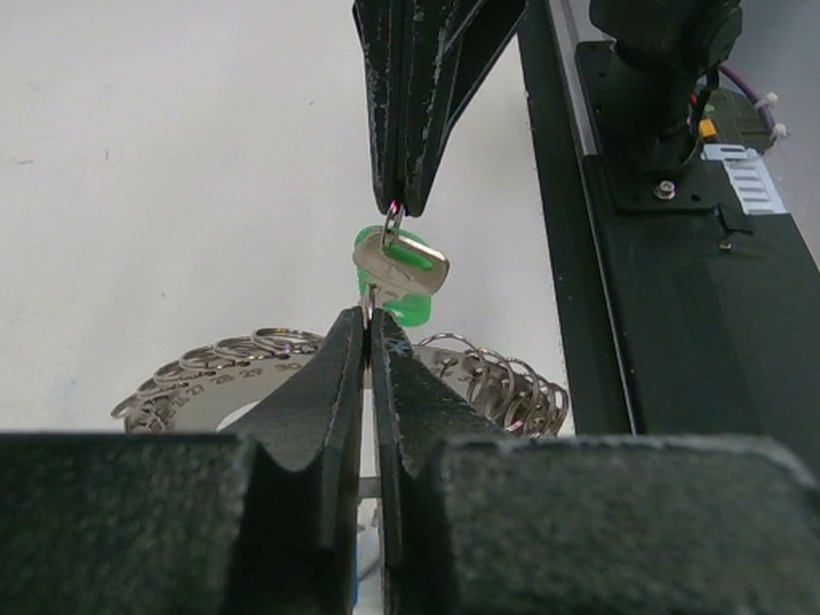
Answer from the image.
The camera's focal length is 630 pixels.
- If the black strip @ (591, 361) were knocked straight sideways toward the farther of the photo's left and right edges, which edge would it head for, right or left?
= left
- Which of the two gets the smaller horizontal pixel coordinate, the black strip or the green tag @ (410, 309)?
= the green tag
